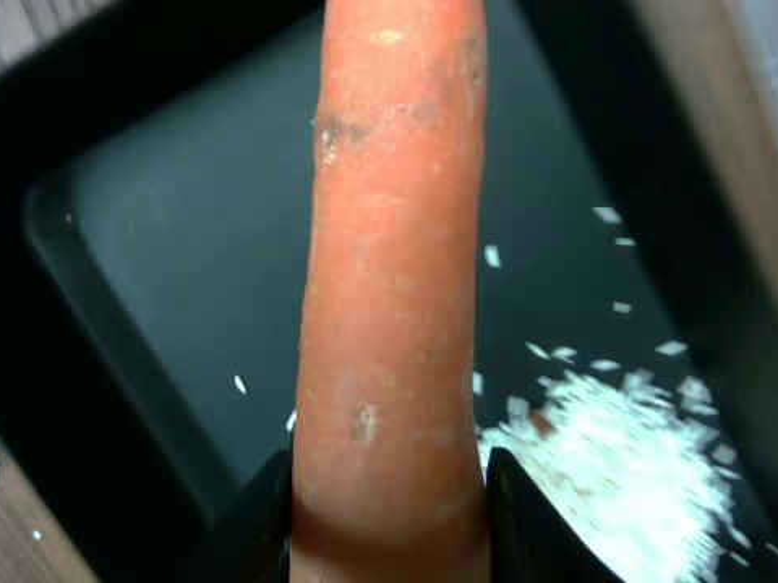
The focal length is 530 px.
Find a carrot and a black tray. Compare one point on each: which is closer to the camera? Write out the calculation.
Carrot: at (389, 525), depth ≈ 7.2 cm
Black tray: at (94, 200), depth ≈ 16.5 cm
Comparison: 7.2 < 16.5
Closer to the camera: carrot
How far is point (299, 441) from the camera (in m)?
0.079
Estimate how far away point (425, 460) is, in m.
0.074
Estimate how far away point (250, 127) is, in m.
0.161
